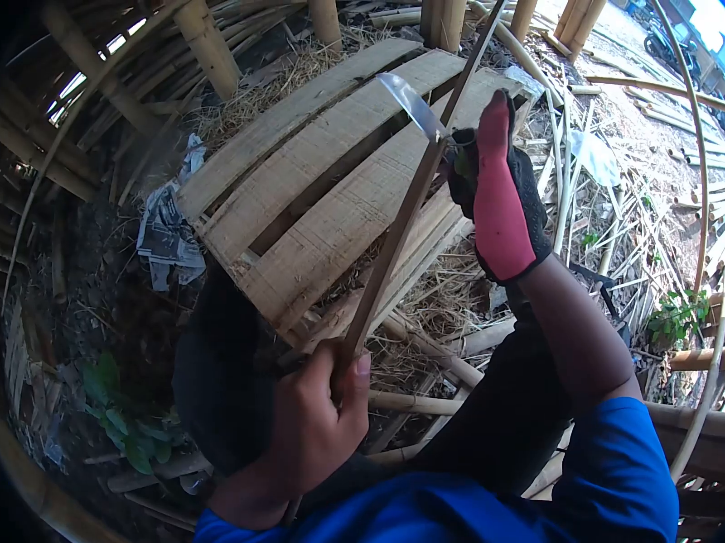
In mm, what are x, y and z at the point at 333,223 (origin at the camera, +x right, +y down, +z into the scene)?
(-35, -58, 329)

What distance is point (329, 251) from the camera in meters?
0.317

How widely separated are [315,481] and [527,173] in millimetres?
311

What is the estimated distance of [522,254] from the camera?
18.6cm

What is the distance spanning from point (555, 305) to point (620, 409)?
0.155m

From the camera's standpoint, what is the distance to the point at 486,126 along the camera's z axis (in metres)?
0.160

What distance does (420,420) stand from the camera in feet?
2.109

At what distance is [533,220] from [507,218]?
25 mm

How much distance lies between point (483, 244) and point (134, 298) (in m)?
1.077

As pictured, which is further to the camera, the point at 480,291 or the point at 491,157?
the point at 480,291

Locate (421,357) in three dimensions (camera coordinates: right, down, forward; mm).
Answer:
(134, 200, 610)

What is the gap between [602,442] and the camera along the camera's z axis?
0.156 m

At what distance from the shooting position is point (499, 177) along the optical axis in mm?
166

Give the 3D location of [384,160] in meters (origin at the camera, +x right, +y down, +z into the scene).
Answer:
(0.028, -0.149, 0.352)

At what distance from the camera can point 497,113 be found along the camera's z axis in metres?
0.151

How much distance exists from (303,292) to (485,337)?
0.529m

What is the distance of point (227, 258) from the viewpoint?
1.096ft

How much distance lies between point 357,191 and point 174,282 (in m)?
0.729

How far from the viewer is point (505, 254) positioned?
19.3 cm
